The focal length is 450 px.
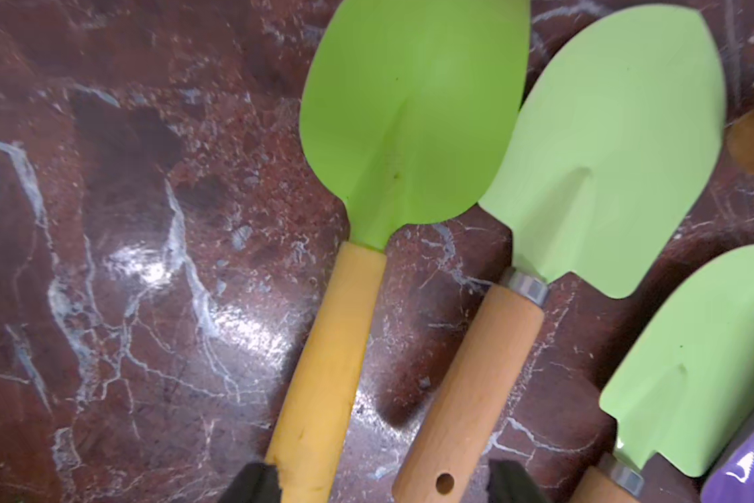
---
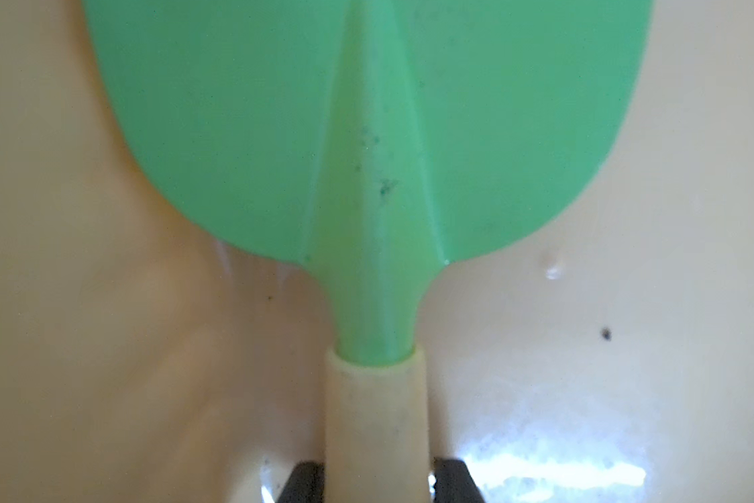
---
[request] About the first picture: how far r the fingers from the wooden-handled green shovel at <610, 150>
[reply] The Euclidean distance from the gripper fingertips to the wooden-handled green shovel at <610, 150> is 5.5 inches.
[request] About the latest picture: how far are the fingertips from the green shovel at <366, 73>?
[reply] The distance from the fingertips to the green shovel at <366, 73> is 3.0 inches.
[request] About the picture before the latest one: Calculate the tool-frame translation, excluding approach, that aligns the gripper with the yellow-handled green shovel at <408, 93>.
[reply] To face the yellow-handled green shovel at <408, 93> head-on, the hand should translate 0.4 inches right and 2.3 inches up.
